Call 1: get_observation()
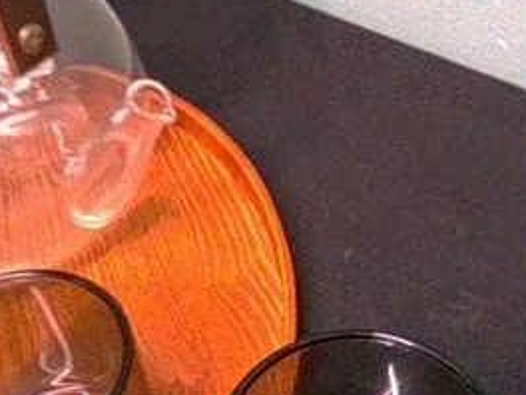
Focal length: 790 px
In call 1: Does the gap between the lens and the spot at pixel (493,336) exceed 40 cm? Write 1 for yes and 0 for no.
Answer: 0
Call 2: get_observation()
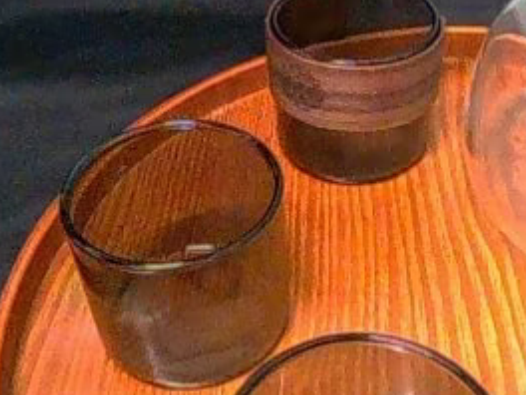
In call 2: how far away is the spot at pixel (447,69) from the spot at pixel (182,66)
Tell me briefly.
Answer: I'd say 13.4 cm.
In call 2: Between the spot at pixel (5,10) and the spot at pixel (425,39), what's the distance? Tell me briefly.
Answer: The distance is about 26.0 cm.
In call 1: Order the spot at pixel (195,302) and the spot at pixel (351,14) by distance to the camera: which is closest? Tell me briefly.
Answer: Looks like the spot at pixel (195,302).
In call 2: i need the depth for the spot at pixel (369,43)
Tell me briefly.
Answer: It's roughly 34.4 cm from the lens.
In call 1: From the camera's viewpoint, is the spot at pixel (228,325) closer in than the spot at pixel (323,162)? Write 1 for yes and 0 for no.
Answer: 1
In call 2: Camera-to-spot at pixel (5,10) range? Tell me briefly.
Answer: Approximately 46.4 cm.
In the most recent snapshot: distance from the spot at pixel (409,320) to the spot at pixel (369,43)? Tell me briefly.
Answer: About 13.4 cm, straight-line.
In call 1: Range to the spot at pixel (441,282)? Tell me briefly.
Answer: Approximately 29.0 cm.
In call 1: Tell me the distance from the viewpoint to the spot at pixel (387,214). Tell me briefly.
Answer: Estimated at 31.9 cm.
